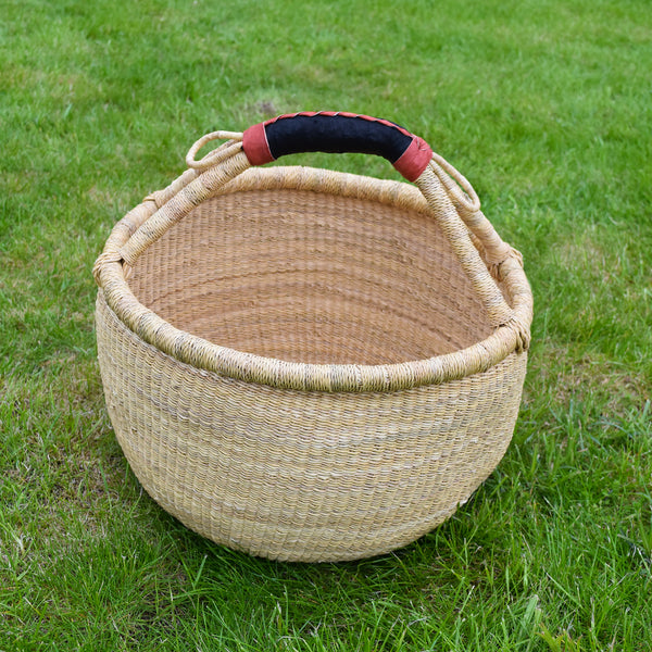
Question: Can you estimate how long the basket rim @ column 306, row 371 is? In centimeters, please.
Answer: The real-world length of the basket rim @ column 306, row 371 comes to approximately 37.4 cm.

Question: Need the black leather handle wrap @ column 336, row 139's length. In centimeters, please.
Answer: In real life, the black leather handle wrap @ column 336, row 139 is about 16.8 cm long.

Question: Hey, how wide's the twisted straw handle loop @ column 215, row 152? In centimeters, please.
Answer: Edge to edge, the twisted straw handle loop @ column 215, row 152 spans 2.8 cm.

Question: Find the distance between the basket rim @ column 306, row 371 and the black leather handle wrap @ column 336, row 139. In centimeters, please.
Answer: The distance from the basket rim @ column 306, row 371 to the black leather handle wrap @ column 336, row 139 is 22.1 cm.

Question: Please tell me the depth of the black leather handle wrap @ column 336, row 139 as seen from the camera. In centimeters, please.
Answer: In this image, the depth of the black leather handle wrap @ column 336, row 139 is roughly 102.6 cm.

